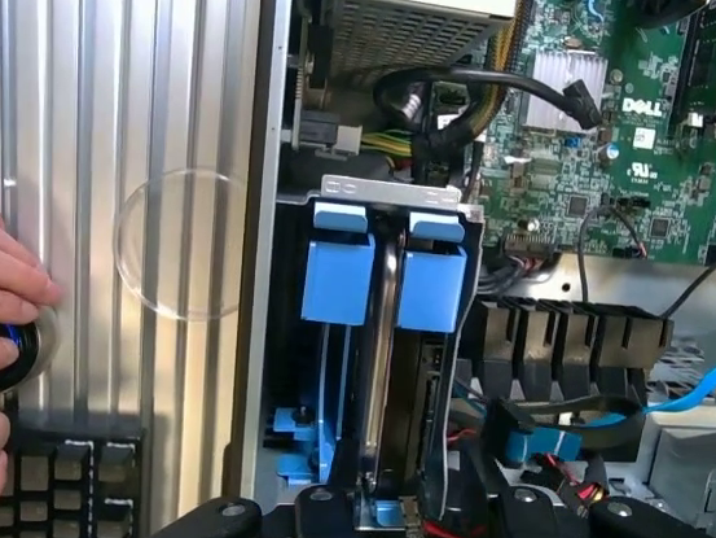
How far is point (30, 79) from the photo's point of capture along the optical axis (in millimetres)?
292

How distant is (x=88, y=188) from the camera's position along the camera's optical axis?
1.005 feet

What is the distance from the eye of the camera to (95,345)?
12.74 inches

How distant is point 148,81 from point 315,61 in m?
0.168

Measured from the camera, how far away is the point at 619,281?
1.117 ft

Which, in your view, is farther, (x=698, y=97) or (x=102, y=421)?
(x=102, y=421)

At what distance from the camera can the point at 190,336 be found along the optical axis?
1.072 feet

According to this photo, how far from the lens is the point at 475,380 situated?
0.793 feet

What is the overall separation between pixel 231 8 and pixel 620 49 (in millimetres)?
231

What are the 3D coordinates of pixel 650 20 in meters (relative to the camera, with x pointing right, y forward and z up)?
(0.153, 0.257, 0.130)

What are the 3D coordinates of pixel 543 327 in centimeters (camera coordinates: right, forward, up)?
(8.9, 24.4, -2.8)

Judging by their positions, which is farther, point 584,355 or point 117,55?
point 117,55

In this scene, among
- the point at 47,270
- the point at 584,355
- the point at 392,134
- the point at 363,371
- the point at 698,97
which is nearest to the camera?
the point at 363,371

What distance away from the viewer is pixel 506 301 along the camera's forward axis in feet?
0.861

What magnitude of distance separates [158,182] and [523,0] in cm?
22.3

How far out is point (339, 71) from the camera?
248mm

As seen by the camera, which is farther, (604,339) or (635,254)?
(635,254)

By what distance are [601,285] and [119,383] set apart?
32.3cm

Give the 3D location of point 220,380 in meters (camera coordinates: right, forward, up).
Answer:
(-0.089, 0.333, -0.072)

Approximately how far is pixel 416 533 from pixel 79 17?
1.030ft

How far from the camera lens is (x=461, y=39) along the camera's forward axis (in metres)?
0.171

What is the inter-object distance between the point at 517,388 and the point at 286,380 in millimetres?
109

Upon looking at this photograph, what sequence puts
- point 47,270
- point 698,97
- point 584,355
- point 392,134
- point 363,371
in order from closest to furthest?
point 363,371 < point 392,134 < point 584,355 < point 698,97 < point 47,270
